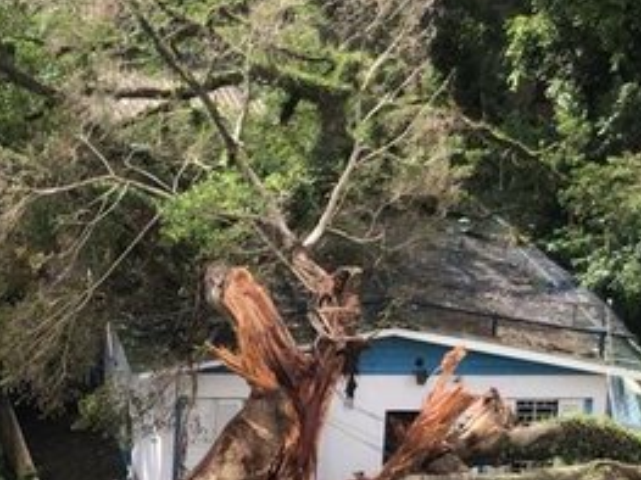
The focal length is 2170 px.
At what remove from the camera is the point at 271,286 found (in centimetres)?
2199

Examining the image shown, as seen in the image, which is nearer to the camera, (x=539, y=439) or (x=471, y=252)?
(x=539, y=439)

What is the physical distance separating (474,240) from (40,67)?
5.87m

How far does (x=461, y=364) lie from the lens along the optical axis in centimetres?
2228

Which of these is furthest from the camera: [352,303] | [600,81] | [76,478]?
[600,81]

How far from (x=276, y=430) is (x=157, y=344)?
11.4ft

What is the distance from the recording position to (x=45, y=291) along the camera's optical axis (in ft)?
70.6

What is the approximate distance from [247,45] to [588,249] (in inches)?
227

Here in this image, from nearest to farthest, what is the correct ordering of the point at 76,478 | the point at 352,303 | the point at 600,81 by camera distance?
1. the point at 352,303
2. the point at 76,478
3. the point at 600,81

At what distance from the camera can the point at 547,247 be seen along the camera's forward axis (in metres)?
26.8

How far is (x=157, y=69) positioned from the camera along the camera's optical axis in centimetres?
2313

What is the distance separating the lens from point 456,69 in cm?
3079

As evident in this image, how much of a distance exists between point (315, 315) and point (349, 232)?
2946 mm

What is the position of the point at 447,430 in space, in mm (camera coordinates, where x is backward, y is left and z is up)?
(-19267, -1119, -1682)

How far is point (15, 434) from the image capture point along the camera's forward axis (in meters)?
23.4

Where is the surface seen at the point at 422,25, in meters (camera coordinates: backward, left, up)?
(-29.62, -1.37, 2.88)

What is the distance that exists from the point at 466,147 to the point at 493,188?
619mm

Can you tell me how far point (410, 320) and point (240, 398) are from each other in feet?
6.25

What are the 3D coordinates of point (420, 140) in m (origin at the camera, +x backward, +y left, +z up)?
(-22.82, -1.03, 1.04)

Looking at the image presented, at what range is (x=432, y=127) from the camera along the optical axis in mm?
22961

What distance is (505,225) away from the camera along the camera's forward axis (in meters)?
26.1
